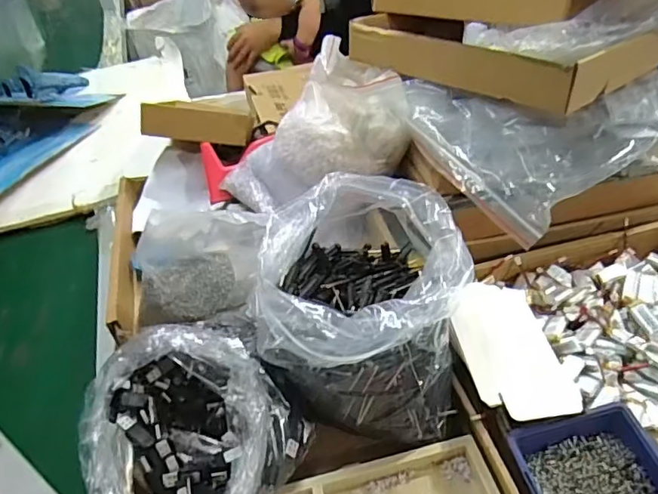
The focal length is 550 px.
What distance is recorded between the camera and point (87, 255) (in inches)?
34.50

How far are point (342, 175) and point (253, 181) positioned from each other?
0.938 feet

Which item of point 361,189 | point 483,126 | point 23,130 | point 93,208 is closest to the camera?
point 361,189

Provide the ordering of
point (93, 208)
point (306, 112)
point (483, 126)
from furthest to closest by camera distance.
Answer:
point (93, 208), point (306, 112), point (483, 126)

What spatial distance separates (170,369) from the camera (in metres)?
0.587

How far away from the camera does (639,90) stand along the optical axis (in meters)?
0.702

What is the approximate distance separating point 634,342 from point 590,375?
6.8cm

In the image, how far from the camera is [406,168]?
0.783 meters

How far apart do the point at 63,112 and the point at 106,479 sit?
0.972m

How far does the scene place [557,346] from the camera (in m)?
0.591

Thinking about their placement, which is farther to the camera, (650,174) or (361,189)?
(650,174)

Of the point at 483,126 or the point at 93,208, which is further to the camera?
the point at 93,208

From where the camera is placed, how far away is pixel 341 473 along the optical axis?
54.4 cm

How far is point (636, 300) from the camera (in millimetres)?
631

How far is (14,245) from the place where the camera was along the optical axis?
3.020 feet

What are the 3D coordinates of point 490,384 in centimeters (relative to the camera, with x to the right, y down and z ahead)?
(15.8, 13.5, 53.7)

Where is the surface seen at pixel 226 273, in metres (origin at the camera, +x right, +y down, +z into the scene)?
(-0.123, 0.032, 0.662)

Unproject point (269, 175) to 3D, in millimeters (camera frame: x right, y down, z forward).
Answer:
(-87, -104, 798)

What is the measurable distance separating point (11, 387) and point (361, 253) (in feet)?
1.549

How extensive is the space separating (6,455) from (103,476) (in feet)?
0.552

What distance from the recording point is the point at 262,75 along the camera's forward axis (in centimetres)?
123.3

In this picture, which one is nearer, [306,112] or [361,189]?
[361,189]

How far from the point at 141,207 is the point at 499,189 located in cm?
57.7
